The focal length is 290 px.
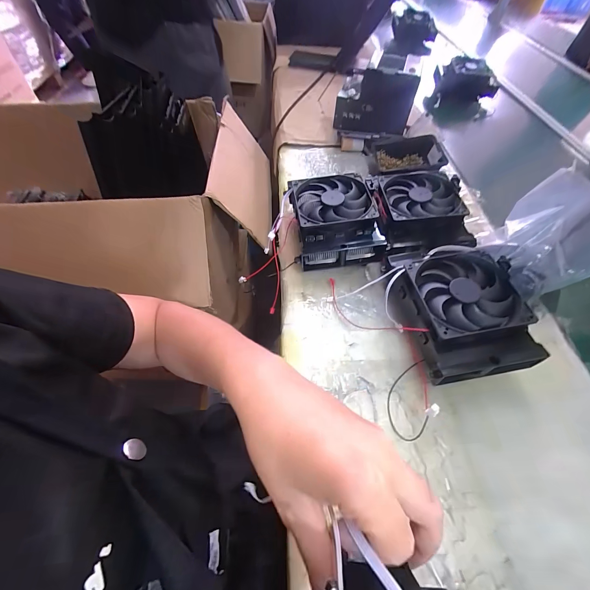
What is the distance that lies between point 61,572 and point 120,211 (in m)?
0.504

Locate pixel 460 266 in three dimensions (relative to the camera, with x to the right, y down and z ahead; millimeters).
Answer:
(228, -40, 395)

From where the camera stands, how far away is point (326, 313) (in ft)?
1.452

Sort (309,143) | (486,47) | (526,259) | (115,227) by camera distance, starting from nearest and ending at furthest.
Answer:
(526,259)
(115,227)
(309,143)
(486,47)

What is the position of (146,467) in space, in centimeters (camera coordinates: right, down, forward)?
(-10.8, 12.6, 21.2)

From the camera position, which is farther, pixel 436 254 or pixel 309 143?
pixel 309 143

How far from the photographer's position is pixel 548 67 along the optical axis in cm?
173.4

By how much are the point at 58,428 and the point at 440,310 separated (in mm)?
383

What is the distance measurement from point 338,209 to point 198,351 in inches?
12.16

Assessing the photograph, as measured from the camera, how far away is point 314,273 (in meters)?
0.477

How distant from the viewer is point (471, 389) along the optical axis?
0.368m

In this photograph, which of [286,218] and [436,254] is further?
[286,218]

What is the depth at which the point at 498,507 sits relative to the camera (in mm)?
308

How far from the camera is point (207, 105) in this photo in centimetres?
73.0

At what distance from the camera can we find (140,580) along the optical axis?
0.197 m

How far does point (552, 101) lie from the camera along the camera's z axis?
1289 millimetres

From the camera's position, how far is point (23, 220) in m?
0.512

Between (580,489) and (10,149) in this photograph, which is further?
(10,149)

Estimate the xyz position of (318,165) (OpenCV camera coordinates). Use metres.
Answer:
(0.055, -0.307, 0.679)

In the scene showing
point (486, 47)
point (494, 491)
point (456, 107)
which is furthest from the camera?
point (486, 47)

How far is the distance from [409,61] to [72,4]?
234.3 centimetres

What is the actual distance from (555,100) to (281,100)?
1.255 meters

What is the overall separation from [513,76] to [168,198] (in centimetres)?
244.5
